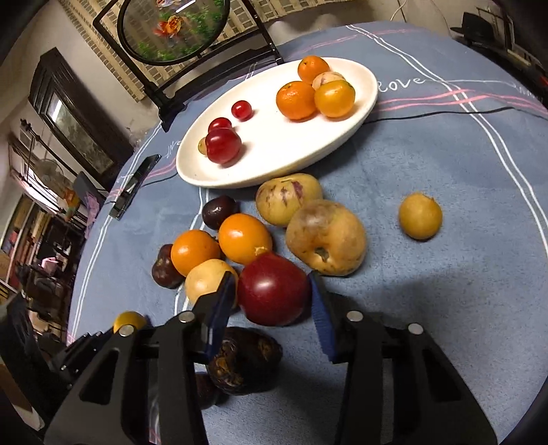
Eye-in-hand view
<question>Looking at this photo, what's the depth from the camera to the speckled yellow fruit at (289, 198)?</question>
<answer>The depth of the speckled yellow fruit at (289, 198) is 12.4 cm.</answer>
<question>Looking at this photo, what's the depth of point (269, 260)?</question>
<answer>The depth of point (269, 260) is 10.7 cm.</answer>
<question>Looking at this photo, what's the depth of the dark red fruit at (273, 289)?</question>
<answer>The depth of the dark red fruit at (273, 289) is 9.7 cm.</answer>
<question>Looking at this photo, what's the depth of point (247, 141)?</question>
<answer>The depth of point (247, 141) is 23.4 cm.</answer>
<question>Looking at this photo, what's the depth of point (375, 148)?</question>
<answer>The depth of point (375, 148) is 15.1 cm.</answer>
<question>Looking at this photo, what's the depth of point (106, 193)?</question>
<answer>The depth of point (106, 193) is 156.9 cm.</answer>
